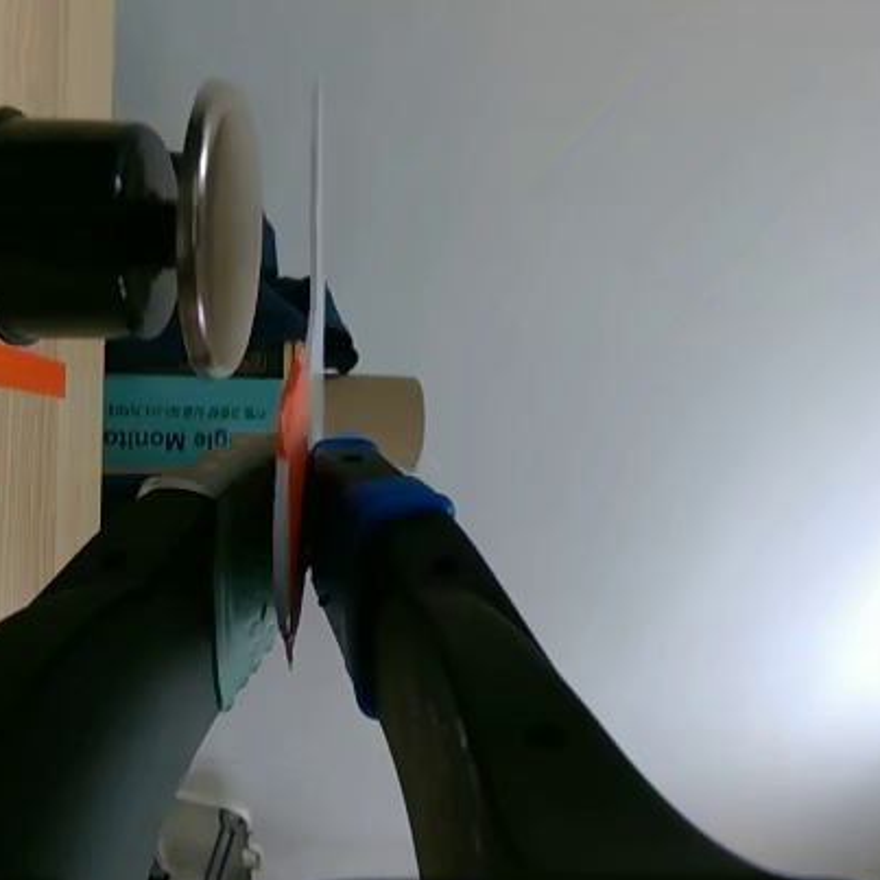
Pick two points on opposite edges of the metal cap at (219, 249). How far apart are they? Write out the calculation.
True size ≈ 4.8 cm
Edge pixels: (219, 81), (219, 376)
Size in the image = 376 − 81 = 295 px
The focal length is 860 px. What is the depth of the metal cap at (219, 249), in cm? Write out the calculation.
Distance = focal length × true size / size in the image = 860 × 4.8 / 295 = 14.0 cm
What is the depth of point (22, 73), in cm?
40.4
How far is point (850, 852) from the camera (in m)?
2.301
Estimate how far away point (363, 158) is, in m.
1.047
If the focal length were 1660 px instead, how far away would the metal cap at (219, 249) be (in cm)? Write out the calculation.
Distance = focal length × true size / size in the image = 1660 × 4.8 / 295 = 27.0 cm
